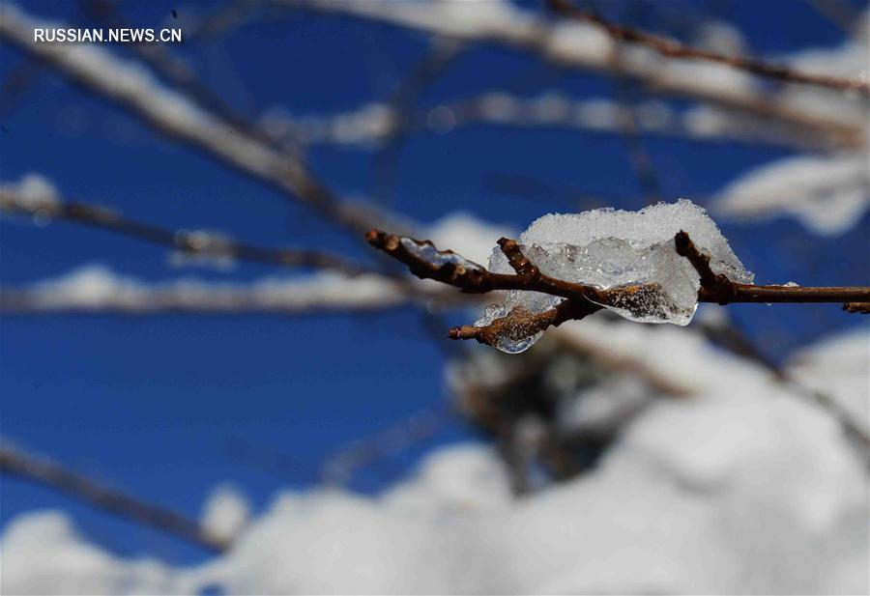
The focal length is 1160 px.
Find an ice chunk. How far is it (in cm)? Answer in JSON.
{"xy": [620, 263], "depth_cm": 26.6}
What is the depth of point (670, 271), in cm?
25.8
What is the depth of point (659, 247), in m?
0.26
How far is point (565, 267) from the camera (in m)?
0.27
